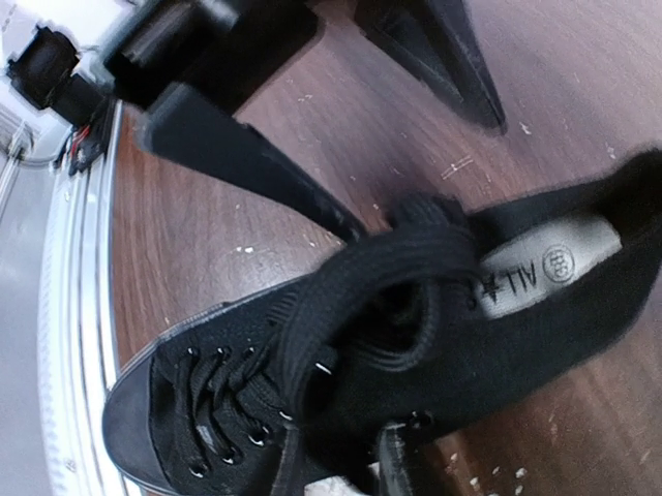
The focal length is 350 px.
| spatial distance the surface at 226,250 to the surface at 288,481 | 153 mm |
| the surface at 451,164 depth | 164 mm |
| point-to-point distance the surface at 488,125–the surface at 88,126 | 440 mm |
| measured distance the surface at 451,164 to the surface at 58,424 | 341 mm |
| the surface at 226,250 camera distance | 197 mm |
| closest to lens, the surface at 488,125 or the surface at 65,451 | The surface at 488,125 |
